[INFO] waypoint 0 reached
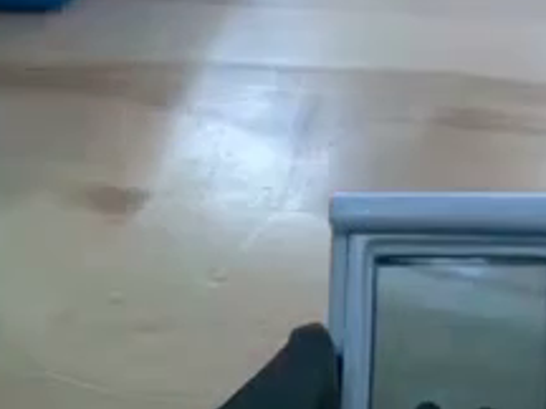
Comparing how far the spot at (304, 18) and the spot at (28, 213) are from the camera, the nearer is the spot at (28, 213).
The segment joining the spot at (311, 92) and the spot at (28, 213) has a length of 7.3 cm.
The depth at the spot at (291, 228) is 17.3 cm.
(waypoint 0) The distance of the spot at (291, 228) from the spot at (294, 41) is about 7.9 cm.
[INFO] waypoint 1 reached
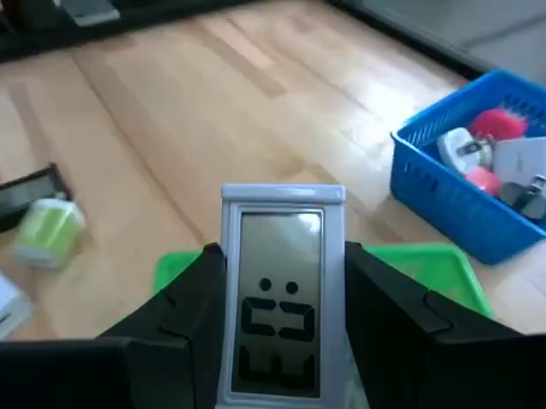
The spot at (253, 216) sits 10.8 cm from the camera.
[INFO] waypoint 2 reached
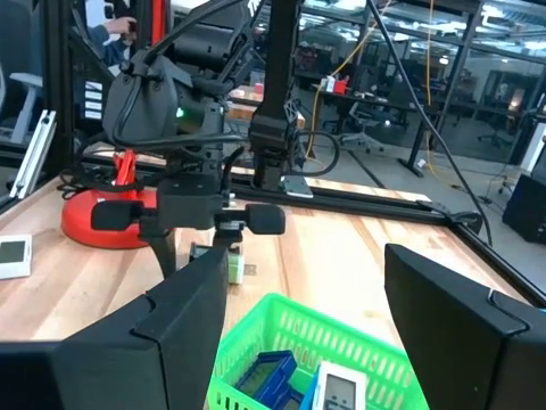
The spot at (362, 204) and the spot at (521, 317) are 67.0 cm apart.
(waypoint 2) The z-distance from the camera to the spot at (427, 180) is 395.3 cm.
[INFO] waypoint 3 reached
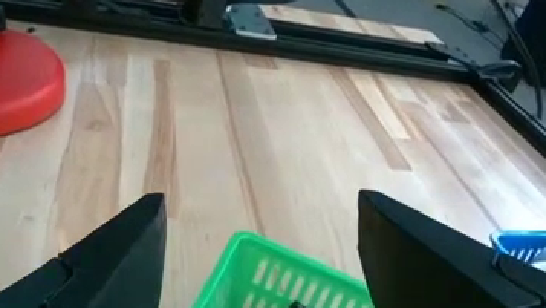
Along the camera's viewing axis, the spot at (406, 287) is 8.8 cm out.
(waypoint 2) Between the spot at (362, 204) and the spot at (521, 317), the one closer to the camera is the spot at (521, 317).
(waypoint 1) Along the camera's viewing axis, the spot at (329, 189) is 10.8 cm out.
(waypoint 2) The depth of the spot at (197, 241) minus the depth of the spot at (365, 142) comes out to -425.9 cm.
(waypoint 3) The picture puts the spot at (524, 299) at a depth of 6.5 cm.
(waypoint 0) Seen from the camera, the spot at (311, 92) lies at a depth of 21.3 cm.
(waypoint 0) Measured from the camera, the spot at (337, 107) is 20.6 cm away.
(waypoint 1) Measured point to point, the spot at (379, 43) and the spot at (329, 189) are 41.7 cm apart.
